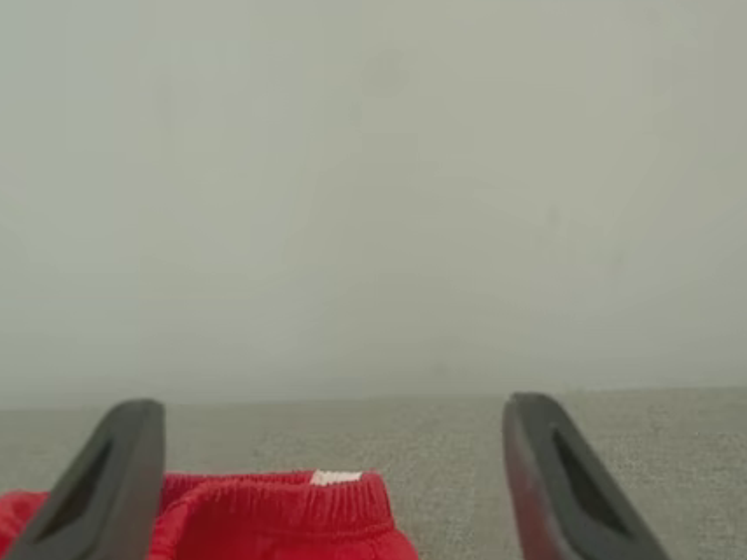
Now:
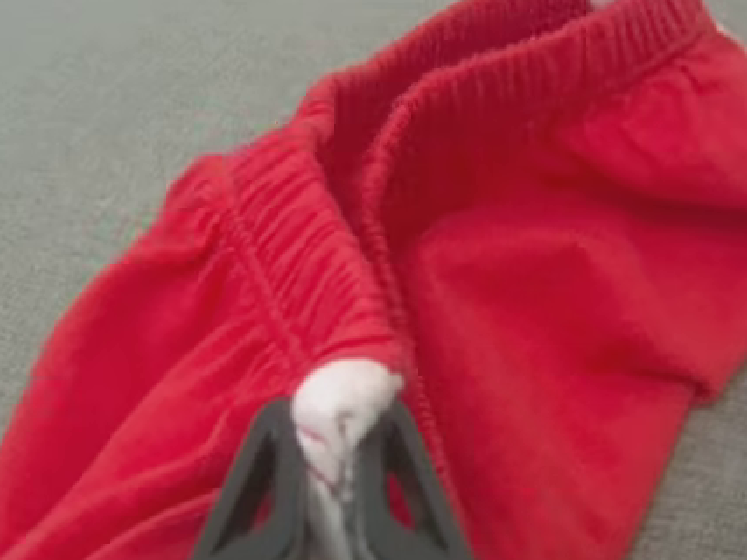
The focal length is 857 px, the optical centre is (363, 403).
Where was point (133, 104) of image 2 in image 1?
out of view
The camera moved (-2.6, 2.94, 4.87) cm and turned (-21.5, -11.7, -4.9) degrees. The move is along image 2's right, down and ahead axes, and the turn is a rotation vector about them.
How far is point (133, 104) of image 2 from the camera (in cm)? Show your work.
Same point in image 1: out of view, so can't triangulate
Depth by eye ~ 32.7 cm
